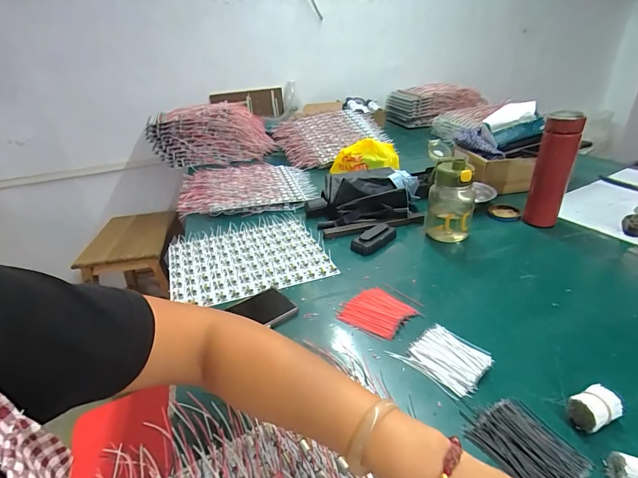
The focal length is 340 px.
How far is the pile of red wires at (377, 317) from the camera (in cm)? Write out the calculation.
Opposite edges: (337, 317), (418, 312)
Real span ~ 12.6 cm
Span in pixels = sqrt((418 - 337)**2 + (317 - 312)**2) = 81 px
Distance from the camera = focal length * real span / span in pixels = 340 * 12.6 / 81 = 52.9 cm
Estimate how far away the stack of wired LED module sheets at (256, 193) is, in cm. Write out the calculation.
Opposite edges: (177, 199), (318, 193)
Real span ~ 40.9 cm
Span in pixels = sqrt((318 - 177)**2 + (199 - 193)**2) = 141 px
Distance from the camera = focal length * real span / span in pixels = 340 * 40.9 / 141 = 98.6 cm
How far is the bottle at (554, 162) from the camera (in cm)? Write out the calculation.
Opposite edges: (568, 110), (538, 227)
Real span ~ 24.1 cm
Span in pixels = sqrt((568 - 538)**2 + (227 - 110)**2) = 121 px
Distance from the camera = focal length * real span / span in pixels = 340 * 24.1 / 121 = 67.7 cm
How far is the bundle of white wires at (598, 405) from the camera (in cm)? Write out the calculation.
Opposite edges: (570, 423), (618, 397)
Real span ~ 5.9 cm
Span in pixels = sqrt((618 - 570)**2 + (423 - 397)**2) = 55 px
Distance from the camera = focal length * real span / span in pixels = 340 * 5.9 / 55 = 36.5 cm
